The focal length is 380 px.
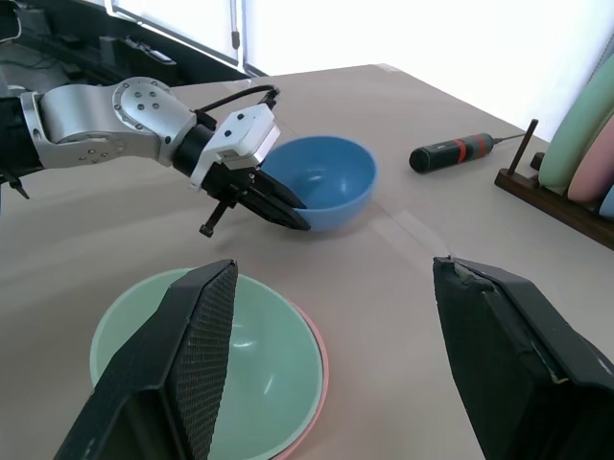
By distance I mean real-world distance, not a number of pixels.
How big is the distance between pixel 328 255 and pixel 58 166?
256 millimetres

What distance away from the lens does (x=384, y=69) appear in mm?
865

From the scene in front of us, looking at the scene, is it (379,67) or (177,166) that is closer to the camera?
(177,166)

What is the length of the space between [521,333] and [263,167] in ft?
1.289

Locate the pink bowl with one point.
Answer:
(326, 368)

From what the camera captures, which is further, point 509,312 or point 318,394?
point 318,394

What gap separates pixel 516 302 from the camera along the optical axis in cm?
6.9

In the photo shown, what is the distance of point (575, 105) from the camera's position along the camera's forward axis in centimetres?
38.9

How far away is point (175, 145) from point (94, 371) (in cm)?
19.7

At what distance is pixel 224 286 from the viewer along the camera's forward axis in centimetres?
9.1

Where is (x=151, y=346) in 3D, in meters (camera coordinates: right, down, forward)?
(-0.025, 0.019, 0.063)

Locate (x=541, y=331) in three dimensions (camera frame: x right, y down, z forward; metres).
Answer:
(0.040, 0.017, 0.063)

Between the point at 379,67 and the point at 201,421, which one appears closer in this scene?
the point at 201,421

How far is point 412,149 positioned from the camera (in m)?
0.585

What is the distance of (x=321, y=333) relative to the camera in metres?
0.315

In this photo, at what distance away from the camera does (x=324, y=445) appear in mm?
247

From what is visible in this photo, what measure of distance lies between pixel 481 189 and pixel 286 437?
43.1cm

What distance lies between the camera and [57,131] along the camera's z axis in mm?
291
